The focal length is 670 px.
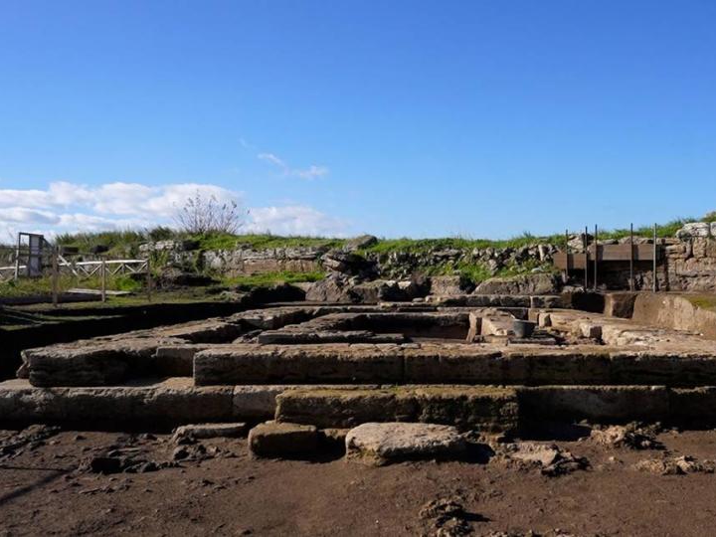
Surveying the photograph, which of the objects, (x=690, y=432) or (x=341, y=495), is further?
(x=690, y=432)

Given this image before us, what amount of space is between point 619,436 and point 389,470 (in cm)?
162

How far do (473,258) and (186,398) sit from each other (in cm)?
1629

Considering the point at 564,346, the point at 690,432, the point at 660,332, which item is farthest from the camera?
the point at 660,332

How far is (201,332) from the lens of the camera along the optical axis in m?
7.47

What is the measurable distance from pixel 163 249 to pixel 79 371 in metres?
21.7

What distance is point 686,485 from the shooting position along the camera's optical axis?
3.55 meters

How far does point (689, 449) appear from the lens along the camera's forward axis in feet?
13.8

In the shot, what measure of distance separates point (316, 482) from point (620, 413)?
7.71ft

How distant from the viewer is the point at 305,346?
18.3 ft

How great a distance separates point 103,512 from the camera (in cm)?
349

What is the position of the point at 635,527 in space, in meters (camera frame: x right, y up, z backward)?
(1.29, -1.20, -3.04)

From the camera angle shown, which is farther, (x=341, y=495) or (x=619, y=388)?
(x=619, y=388)

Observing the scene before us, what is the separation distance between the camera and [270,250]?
24388 millimetres

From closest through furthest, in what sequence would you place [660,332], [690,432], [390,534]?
[390,534], [690,432], [660,332]

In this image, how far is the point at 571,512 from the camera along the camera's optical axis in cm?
325

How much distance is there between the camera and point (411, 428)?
4292 mm

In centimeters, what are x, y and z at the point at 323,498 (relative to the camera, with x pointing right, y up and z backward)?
(-18, -122, -358)

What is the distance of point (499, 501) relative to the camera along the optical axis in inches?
134

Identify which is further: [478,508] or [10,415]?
[10,415]

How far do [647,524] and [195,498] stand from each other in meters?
2.31

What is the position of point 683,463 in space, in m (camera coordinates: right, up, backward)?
(1.90, -1.14, -3.81)

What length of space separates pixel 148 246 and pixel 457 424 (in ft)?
79.5
